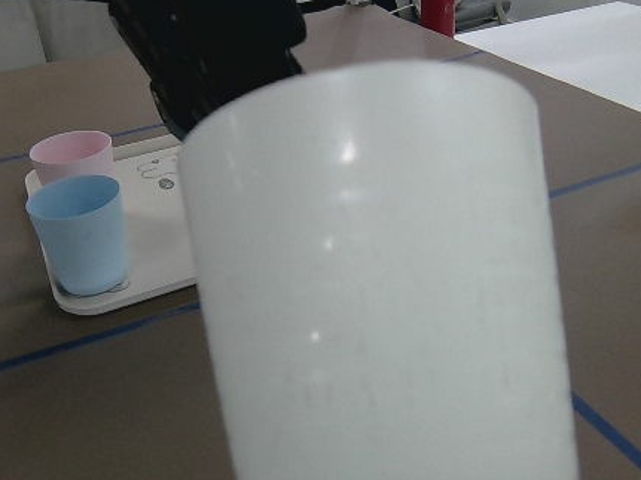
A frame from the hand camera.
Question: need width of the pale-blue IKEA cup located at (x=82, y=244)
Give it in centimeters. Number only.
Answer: 7.0

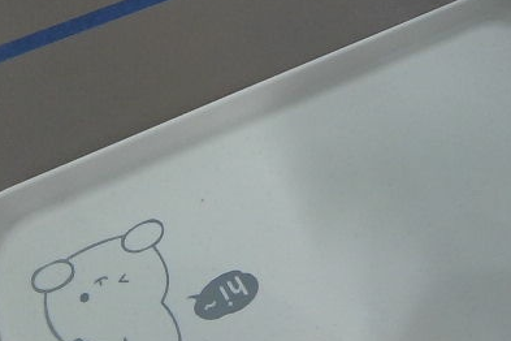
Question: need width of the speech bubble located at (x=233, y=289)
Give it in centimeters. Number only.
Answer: 1.6

